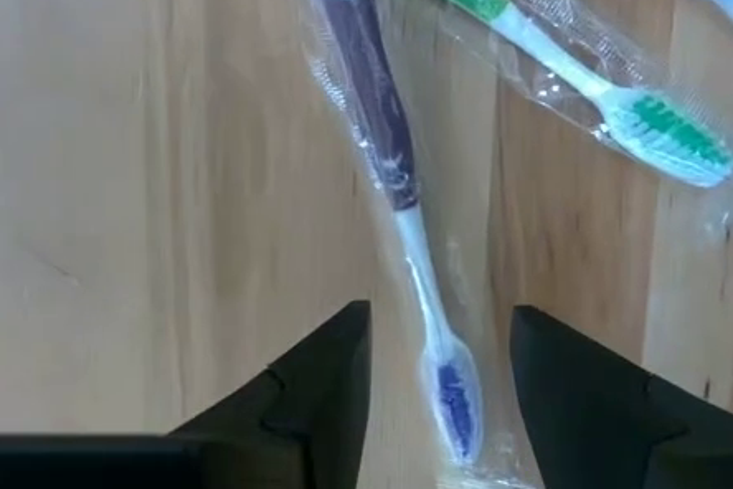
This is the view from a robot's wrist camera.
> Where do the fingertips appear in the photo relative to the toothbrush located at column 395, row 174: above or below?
below
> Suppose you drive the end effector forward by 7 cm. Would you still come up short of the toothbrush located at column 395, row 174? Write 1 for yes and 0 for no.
0
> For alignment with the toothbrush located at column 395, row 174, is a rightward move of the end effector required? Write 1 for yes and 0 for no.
0
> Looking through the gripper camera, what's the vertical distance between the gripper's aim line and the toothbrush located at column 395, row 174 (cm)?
2.7 up
